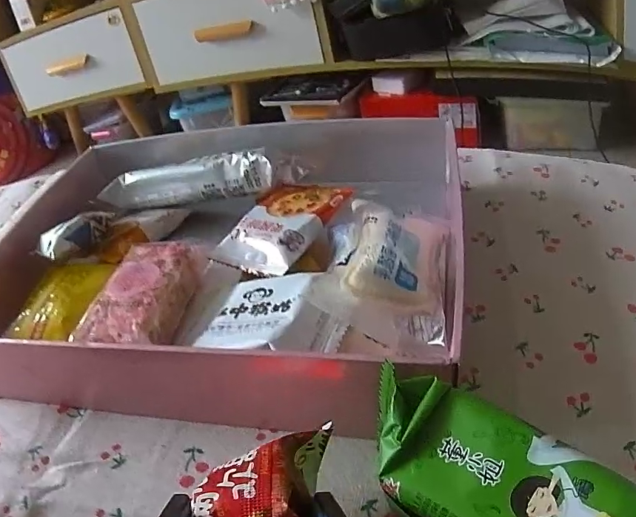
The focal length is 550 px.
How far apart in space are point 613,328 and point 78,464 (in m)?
0.248

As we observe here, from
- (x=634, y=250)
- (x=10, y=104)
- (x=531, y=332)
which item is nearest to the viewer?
(x=531, y=332)

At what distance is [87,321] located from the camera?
23.8cm

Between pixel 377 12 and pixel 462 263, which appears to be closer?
pixel 462 263

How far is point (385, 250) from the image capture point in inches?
8.41

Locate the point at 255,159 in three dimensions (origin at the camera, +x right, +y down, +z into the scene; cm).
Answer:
(-3.3, -5.6, 30.5)

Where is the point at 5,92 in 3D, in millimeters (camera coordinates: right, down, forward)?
(-783, -472, 1237)

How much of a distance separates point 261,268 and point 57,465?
0.437 feet

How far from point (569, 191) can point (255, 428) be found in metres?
0.242

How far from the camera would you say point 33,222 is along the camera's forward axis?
31.3cm

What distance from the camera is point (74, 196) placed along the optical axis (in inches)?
13.85

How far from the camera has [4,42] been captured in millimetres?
1085

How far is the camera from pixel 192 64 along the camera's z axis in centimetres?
106.4

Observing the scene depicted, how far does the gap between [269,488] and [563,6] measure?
102.1 centimetres

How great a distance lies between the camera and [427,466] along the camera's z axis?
142 millimetres

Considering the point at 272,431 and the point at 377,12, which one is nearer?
the point at 272,431

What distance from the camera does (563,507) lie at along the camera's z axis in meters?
0.120

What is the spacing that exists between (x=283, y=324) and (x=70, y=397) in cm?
10.7

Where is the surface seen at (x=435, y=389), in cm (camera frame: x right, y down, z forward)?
(3.4, 3.6, 15.3)

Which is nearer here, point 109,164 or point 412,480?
point 412,480

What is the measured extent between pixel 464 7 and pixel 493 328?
2.936ft

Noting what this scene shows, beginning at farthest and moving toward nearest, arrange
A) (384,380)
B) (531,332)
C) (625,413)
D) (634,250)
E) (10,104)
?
(10,104)
(634,250)
(531,332)
(625,413)
(384,380)

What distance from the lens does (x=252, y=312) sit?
23.2cm
